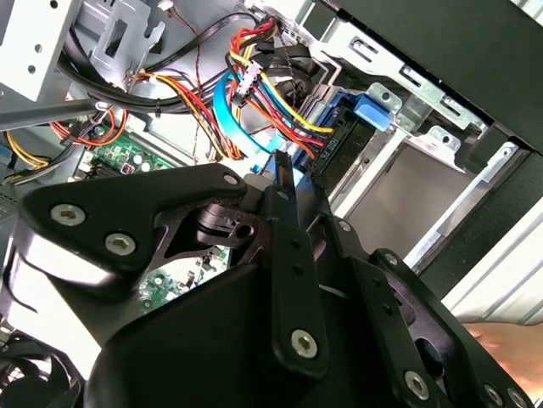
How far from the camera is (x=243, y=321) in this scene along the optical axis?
0.236 ft

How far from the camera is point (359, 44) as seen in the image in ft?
0.461

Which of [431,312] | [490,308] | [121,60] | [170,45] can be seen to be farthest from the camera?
[490,308]

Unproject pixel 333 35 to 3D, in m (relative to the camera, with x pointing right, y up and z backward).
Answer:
(0.027, 0.070, -0.141)

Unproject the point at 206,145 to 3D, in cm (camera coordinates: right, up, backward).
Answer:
(-6.1, 5.4, -32.4)

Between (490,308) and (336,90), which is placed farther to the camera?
(490,308)

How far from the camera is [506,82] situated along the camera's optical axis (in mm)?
139

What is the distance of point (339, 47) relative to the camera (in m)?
0.142

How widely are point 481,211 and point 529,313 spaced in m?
0.321

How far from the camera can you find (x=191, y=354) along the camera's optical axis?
6.0 cm

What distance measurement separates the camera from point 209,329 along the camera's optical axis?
6.7cm

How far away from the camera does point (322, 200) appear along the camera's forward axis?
141 mm

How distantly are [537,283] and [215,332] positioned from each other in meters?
0.434

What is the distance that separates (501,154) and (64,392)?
41.0 centimetres

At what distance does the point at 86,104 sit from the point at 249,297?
26.4 cm

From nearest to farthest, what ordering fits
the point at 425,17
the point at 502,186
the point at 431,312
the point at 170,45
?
the point at 431,312 → the point at 425,17 → the point at 502,186 → the point at 170,45

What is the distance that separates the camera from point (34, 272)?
0.065m

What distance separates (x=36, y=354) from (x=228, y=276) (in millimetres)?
368

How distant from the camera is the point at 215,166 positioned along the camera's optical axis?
0.114 meters

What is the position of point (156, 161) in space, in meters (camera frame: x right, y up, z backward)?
(-0.110, 0.040, -0.324)

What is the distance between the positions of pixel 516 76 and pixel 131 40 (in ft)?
0.796

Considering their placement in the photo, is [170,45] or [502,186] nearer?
[502,186]

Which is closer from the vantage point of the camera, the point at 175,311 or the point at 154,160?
the point at 175,311
